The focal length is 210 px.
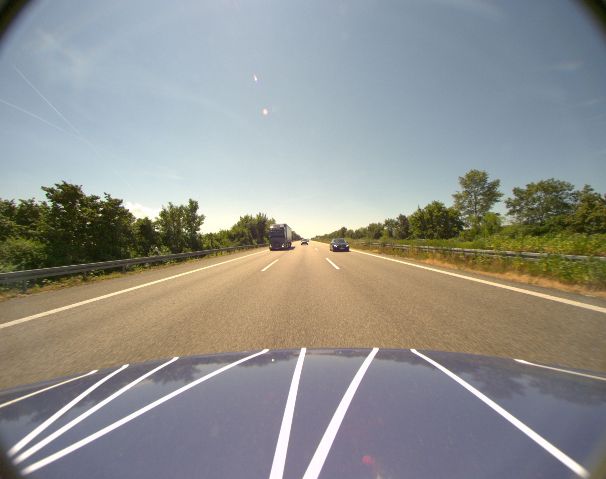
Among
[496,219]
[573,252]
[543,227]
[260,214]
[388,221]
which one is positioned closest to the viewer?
[573,252]

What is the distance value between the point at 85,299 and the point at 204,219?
20.3m

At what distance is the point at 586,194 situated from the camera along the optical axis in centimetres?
2630

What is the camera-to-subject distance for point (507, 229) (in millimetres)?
33324

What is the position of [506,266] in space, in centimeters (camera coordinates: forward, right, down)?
(829, 786, 98)

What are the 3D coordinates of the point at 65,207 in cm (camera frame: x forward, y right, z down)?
(1186, -1328, -190)

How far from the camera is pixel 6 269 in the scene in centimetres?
883

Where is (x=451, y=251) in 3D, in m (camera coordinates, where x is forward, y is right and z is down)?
(11.69, 8.08, 0.51)

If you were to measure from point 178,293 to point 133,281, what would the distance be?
447cm

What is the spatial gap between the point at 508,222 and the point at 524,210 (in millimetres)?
3217

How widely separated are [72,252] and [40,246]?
1.88 metres

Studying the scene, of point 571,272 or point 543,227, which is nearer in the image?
point 571,272

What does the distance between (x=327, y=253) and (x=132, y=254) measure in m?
16.4

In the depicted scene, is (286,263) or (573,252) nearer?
(573,252)

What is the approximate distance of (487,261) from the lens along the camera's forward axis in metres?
9.03

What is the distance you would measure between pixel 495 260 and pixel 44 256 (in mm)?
20634

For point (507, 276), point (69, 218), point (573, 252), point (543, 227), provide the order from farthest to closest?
point (543, 227) → point (69, 218) → point (507, 276) → point (573, 252)

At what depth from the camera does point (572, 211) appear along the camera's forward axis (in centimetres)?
2716

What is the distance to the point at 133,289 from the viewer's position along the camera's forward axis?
26.1 feet

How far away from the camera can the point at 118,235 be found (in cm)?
1457

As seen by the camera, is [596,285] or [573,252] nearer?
[596,285]

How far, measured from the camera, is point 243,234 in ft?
141

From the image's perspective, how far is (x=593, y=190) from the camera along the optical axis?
85.7ft
